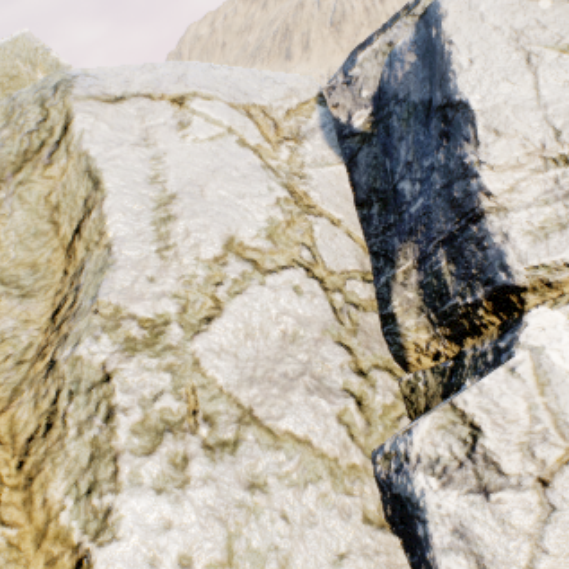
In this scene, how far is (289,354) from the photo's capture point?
4.74 meters

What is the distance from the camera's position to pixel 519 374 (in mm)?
3665

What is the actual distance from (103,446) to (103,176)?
2.53 meters

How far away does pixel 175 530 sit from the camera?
348 cm

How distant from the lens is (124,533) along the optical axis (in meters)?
3.37

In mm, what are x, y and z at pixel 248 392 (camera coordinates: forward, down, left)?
(4338, 802, 255)

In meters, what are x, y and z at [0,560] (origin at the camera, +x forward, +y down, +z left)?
(3.37, 1.56, 1.59)

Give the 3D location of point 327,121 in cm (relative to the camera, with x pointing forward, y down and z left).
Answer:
(730, -210, -57)

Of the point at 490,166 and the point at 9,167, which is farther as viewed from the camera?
the point at 9,167

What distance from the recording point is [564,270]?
393 cm

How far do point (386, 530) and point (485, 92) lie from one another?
3451mm

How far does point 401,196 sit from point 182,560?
149 inches

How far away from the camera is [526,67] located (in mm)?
4571

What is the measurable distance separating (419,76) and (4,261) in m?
4.20

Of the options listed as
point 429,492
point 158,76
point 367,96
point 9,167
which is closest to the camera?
point 429,492

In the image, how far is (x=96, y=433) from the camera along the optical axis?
146 inches

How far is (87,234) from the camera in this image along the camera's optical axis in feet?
16.7

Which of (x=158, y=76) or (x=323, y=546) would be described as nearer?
(x=323, y=546)

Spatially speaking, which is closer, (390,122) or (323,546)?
(323,546)

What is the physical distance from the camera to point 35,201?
5.49 metres

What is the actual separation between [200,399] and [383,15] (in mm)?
80709

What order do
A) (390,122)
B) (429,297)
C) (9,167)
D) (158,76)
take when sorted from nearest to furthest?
(429,297) → (9,167) → (390,122) → (158,76)

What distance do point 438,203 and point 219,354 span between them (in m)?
2.23
